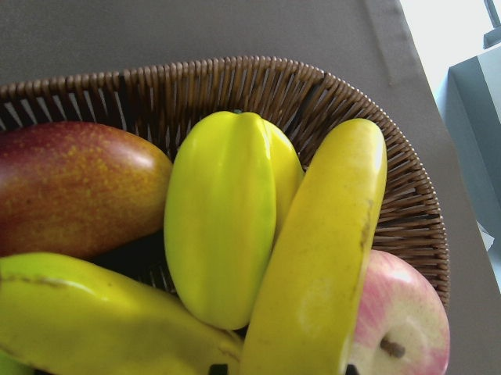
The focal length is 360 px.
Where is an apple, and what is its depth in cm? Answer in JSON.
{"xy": [403, 320], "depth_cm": 14.6}
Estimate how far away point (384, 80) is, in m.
0.266
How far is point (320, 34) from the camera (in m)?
0.250
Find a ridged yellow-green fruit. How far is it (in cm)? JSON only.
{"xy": [223, 226], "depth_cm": 12.9}
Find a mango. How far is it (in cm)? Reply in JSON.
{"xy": [71, 183], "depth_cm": 13.4}
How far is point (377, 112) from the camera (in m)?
0.206
